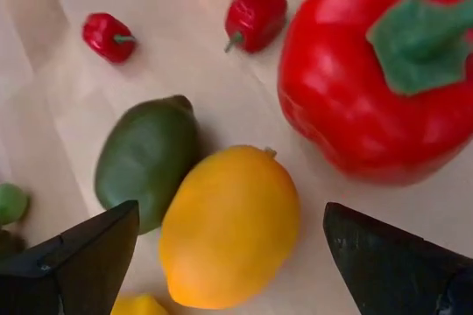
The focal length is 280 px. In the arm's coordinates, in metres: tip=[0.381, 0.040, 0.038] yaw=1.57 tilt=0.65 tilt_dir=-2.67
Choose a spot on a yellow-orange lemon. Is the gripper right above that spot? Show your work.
Yellow-orange lemon: at (229, 229)
Where the gripper would land: (233, 209)
Offset right in the image ≈ -0.001 m
Offset up in the image ≈ -0.007 m
Image right, in the arm's axes = (cos(yaw), sin(yaw)) = (cos(1.57), sin(1.57)) = (0.001, 1.000)
Image up, in the arm's axes = (-sin(yaw), cos(yaw)) = (-1.000, 0.001)
Move = offset right × image right + offset up × image up = -0.001 × (0.001, 1.000) + (-0.007) × (-1.000, 0.001) = (0.007, -0.001) m
Target = tip + move = (0.381, 0.040) + (0.007, -0.001) = (0.388, 0.039) m
Distance to move = √(0.007² + (-0.001)²) = 0.007 m
Lined up (within 0.02 m)? 0.007 < 0.02, so yes
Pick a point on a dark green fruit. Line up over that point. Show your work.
Dark green fruit: at (146, 164)
Where the gripper would land: (233, 209)
Offset right in the image ≈ -0.045 m
Offset up in the image ≈ 0.024 m
Image right, in the arm's axes = (cos(yaw), sin(yaw)) = (cos(1.57), sin(1.57)) = (0.001, 1.000)
Image up, in the arm's axes = (-sin(yaw), cos(yaw)) = (-1.000, 0.001)
Move = offset right × image right + offset up × image up = -0.045 × (0.001, 1.000) + 0.024 × (-1.000, 0.001) = (-0.024, -0.045) m
Target = tip + move = (0.381, 0.040) + (-0.024, -0.045) = (0.357, -0.005) m
Distance to move = √((-0.024)² + (-0.045)²) = 0.051 m
Lined up before moving (within 0.02 m)? 0.051 ≥ 0.02, so no
